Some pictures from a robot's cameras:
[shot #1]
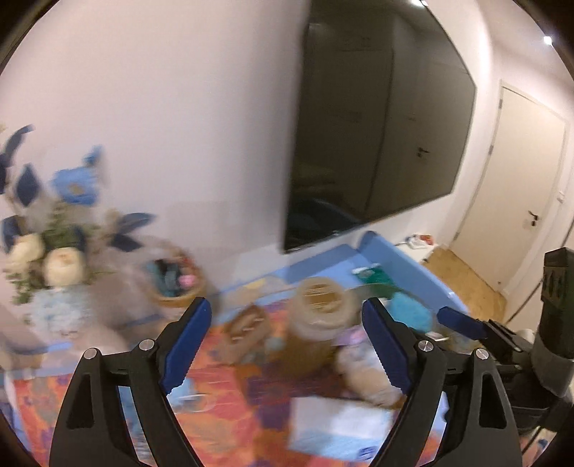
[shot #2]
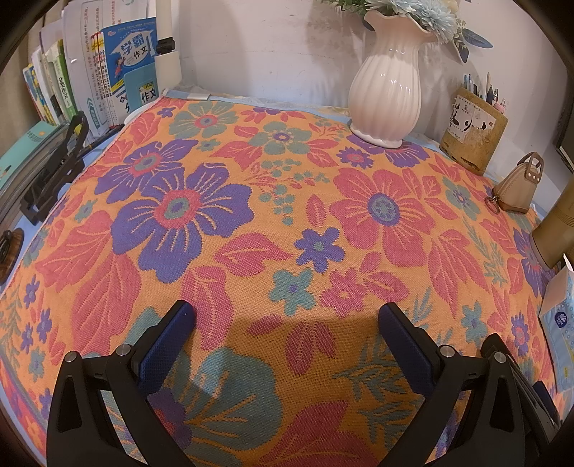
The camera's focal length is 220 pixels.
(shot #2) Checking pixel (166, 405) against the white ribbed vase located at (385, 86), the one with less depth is pixel (166, 405).
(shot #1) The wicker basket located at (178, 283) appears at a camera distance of 0.304m.
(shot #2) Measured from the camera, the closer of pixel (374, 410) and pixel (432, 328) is pixel (374, 410).
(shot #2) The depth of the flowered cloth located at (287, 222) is 0.155m.
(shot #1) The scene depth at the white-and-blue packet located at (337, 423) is 0.216m.
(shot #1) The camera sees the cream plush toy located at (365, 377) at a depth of 0.244m.
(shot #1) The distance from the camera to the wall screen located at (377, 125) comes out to 0.284m.
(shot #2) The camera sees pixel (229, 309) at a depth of 0.114m.
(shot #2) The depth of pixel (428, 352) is 0.061m.
